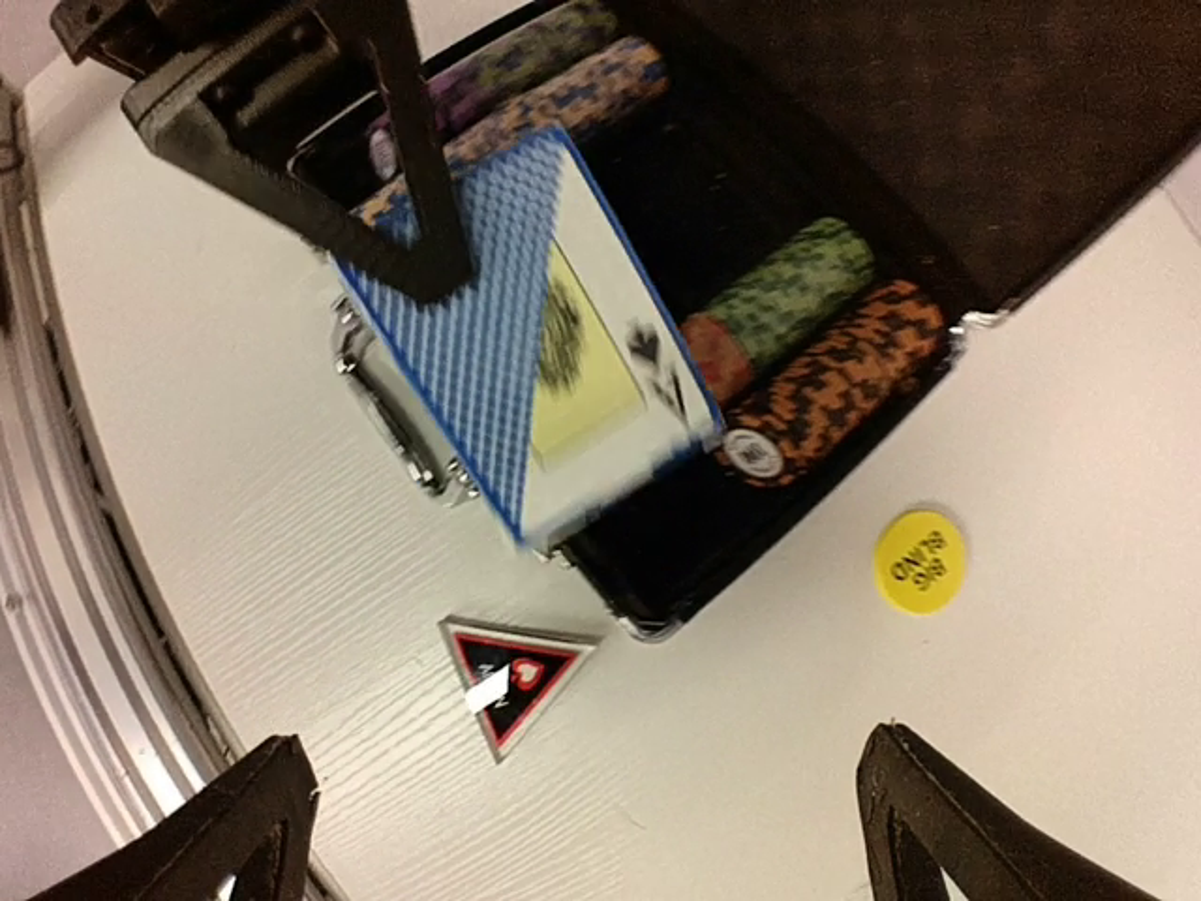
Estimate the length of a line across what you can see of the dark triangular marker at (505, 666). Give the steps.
Actual span ≈ 5.9 cm
Edge pixels: (446, 618), (548, 701)
Span in the image = √((548 - 446)² + (701 - 618)²) = 132 px
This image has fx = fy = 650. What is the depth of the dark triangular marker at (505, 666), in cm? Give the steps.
Depth = focal length · actual span / span in the image = 650 · 5.9 / 132 = 29.1 cm
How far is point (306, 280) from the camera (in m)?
0.31
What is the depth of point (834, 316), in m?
0.27
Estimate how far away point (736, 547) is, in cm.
25.8
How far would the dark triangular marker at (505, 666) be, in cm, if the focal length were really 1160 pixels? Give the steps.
Depth = focal length · actual span / span in the image = 1160 · 5.9 / 132 = 51.8 cm
